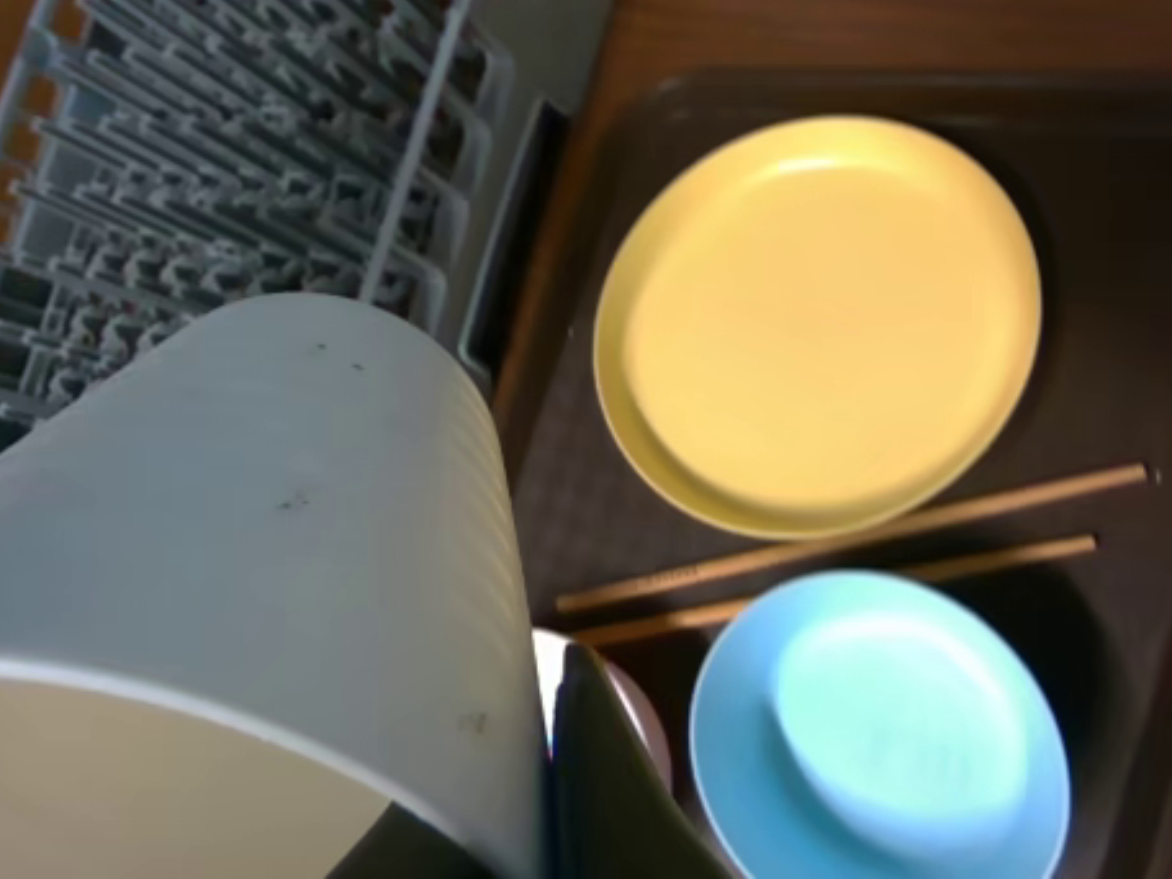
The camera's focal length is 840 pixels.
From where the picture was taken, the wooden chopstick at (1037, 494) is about 30.6 cm away.
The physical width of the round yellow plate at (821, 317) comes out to 18.4 cm.
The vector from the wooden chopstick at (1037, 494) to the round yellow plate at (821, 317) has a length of 11.1 cm.
